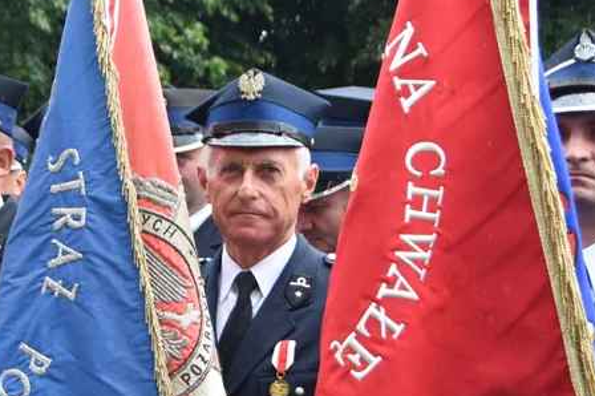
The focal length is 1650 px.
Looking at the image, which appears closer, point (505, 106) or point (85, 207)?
point (505, 106)

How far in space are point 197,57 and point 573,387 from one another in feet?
29.3

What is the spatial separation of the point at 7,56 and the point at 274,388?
7.42 meters

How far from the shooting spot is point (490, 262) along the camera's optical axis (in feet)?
11.3

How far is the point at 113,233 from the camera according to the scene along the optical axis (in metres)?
4.08

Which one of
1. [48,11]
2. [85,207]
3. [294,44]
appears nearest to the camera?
[85,207]

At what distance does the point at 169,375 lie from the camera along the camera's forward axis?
13.1ft

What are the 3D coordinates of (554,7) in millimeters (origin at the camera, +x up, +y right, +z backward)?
(1474, 1976, -13036)

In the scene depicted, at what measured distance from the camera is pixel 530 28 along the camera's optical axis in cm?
353

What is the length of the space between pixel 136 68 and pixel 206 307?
2.18 feet

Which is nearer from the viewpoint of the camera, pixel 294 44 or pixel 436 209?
pixel 436 209

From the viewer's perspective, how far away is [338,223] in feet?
18.3

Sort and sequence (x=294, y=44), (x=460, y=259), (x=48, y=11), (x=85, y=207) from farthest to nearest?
(x=294, y=44) → (x=48, y=11) → (x=85, y=207) → (x=460, y=259)

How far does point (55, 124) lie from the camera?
418cm

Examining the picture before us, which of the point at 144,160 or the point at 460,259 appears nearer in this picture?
the point at 460,259

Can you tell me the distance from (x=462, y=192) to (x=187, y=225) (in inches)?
38.8

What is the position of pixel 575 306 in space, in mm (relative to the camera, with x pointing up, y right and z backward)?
(-215, 550, -3355)

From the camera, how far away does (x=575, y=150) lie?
159 inches

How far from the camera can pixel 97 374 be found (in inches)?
157

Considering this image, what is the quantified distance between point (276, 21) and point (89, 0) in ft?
35.0

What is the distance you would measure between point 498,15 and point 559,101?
26.3 inches

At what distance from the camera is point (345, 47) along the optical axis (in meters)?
14.6

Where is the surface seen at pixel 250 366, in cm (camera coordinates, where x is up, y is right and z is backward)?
(-43, -12, -426)
